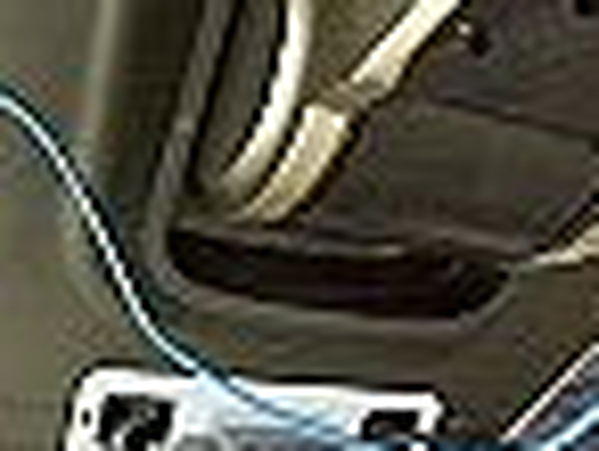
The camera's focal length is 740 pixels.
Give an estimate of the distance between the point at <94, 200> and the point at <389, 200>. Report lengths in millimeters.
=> approximately 137 mm
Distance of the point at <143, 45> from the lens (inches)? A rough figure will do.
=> approximately 13 in
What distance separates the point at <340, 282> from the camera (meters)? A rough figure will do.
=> approximately 0.41 m
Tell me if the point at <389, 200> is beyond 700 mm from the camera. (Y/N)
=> N
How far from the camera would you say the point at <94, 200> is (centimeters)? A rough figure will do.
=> approximately 34 cm
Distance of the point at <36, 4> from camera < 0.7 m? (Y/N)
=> Y
